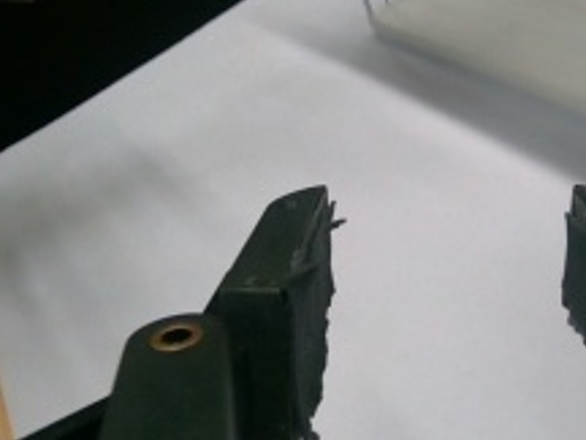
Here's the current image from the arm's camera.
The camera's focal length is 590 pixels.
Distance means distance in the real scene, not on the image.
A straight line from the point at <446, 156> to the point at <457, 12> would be 5 inches long.
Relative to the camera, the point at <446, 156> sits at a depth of 12 inches.
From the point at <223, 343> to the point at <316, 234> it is 1 inch.
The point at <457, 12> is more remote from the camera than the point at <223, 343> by 12 inches.
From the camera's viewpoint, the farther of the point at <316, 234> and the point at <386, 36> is the point at <386, 36>.
